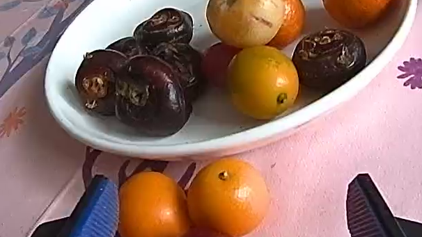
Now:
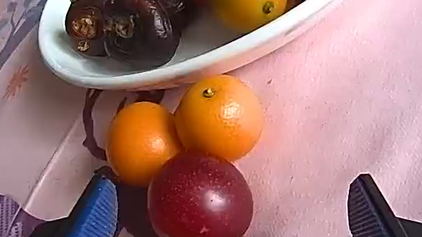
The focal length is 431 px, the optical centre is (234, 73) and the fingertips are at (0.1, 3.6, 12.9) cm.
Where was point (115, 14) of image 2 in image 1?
[130, 81]
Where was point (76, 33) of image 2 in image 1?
[85, 90]
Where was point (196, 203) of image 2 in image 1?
out of view
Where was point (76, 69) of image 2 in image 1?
[83, 126]
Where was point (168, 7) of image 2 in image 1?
[182, 81]
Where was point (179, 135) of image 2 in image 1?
[190, 211]
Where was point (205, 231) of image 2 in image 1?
out of view
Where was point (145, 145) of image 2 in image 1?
[155, 216]
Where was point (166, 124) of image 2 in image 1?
[177, 199]
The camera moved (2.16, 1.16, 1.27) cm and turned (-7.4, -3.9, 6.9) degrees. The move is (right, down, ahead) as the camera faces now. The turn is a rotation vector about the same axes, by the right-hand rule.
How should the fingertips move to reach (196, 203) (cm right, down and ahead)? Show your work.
Same point in image 1: out of view, so can't triangulate
Estimated depth ≈ 13.7 cm
Right of the camera ≈ -1.2 cm
Down from the camera ≈ 4.3 cm
From the fingertips = (right, down, depth) − fingertips = (-1.2, 4.3, 13.7) − (0.1, 3.6, 12.9) = (-1.3, 0.7, 0.8) cm
Between the fingers? maybe
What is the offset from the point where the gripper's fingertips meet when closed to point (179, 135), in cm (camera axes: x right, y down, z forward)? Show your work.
Same point in image 1: (190, 211)
Lens distortion: small
Corrected for the turn = (190, 211) rotated by (7.4, 3.9, -6.9) degrees = (233, 154)
Parallax in x = 233 − 179 = 54 px
Pixels from centre = 233 − 234 = -1 px
Depth = (focal length × move right − pixels from centre × move ahead) ÷ parallax = (431 × 2.16 − (-1) × 1.27) ÷ 54 = (930.96 − (-1.27)) ÷ 54 = 932.23 ÷ 54 = 17.3 cm
Right of the camera = (x − centre x) × depth ÷ focal length = (179 − 234) × 17.3 ÷ 431 = -2.2 cm
Down from the camera = (y − centre y) × depth ÷ focal length = (135 − 73) × 17.3 ÷ 431 = 2.5 cm
From the fingertips = (right, down, depth) − fingertips = (-2.2, 2.5, 17.3) − (0.1, 3.6, 12.9) = (-2.3, -1.1, 4.4) cm
Between the fingers? no
